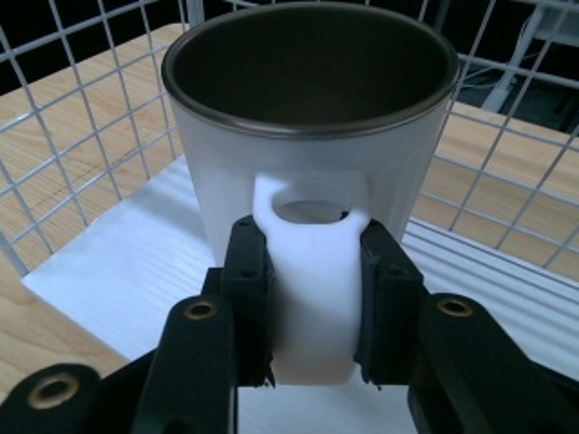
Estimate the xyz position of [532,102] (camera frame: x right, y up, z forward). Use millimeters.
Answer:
(1131, 535, 1868)

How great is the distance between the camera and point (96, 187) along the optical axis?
10.56 inches

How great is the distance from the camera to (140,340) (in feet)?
0.587

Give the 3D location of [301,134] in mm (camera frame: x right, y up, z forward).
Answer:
(2, 16, 76)

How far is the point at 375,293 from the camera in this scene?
2.85 inches

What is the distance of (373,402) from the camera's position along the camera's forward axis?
16.7 centimetres

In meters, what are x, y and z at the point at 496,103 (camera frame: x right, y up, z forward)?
(0.880, 0.482, 1.704)

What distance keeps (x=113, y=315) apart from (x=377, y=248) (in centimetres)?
15.5

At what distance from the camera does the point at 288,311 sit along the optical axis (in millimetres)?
76

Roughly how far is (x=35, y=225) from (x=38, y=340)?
2.27 inches

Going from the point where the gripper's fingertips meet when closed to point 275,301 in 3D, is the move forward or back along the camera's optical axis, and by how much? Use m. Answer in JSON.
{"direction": "back", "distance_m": 0.036}

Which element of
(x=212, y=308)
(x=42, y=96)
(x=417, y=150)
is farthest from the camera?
(x=42, y=96)

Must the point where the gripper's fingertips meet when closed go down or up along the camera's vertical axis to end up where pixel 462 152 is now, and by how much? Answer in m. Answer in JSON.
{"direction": "up", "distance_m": 0.058}

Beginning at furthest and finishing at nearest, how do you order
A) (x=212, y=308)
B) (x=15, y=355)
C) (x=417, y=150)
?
1. (x=15, y=355)
2. (x=417, y=150)
3. (x=212, y=308)

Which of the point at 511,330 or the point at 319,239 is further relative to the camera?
the point at 511,330

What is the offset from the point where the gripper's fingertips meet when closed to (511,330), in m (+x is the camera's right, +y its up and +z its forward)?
(0.102, -0.048, 0.080)

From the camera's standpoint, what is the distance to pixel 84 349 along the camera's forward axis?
0.614ft

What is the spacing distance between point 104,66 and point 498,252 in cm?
39.6

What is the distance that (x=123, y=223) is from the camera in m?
0.228

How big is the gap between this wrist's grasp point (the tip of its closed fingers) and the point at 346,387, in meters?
0.092

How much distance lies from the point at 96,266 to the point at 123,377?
0.530ft

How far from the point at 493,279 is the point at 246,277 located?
0.187 meters

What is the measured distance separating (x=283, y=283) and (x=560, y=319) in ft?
0.613

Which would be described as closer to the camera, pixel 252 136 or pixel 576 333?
pixel 252 136

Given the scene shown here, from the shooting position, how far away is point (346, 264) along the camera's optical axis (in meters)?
0.077

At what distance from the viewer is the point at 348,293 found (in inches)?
2.99

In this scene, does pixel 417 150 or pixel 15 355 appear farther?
pixel 15 355
